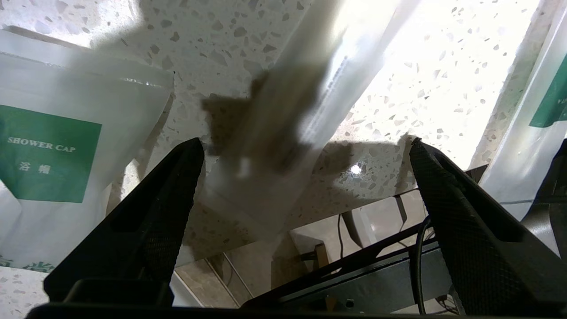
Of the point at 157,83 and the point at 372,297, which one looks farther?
the point at 372,297

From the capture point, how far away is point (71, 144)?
9.6cm

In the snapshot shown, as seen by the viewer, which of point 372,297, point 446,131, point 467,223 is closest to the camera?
point 467,223

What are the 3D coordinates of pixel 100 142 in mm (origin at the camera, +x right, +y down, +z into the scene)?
(-65, -7, 100)

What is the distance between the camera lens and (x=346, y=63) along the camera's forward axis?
10.1 cm

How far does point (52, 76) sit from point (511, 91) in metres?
0.181

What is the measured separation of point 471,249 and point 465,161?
6.7cm

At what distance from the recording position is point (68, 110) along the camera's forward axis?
97mm

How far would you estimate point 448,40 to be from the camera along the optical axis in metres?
0.113

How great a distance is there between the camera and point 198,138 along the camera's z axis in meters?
0.127

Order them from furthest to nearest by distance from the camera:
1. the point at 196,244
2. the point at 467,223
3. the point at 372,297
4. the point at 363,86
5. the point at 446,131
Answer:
the point at 372,297 → the point at 196,244 → the point at 446,131 → the point at 363,86 → the point at 467,223

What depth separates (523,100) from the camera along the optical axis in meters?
0.114

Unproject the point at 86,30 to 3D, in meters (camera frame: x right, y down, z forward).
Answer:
(-0.073, -0.048, 0.105)

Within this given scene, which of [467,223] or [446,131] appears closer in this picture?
[467,223]

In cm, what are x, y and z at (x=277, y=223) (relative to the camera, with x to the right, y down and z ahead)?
(-0.4, 3.3, 15.1)

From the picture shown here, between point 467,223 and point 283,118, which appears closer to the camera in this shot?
point 467,223

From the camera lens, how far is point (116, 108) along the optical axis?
0.342ft

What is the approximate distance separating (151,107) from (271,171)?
58 millimetres

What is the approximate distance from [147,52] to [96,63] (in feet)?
0.060

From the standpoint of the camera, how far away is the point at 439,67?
0.385 feet

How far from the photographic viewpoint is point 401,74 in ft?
0.388

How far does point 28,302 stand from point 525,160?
0.276 m

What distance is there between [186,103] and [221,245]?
0.080m
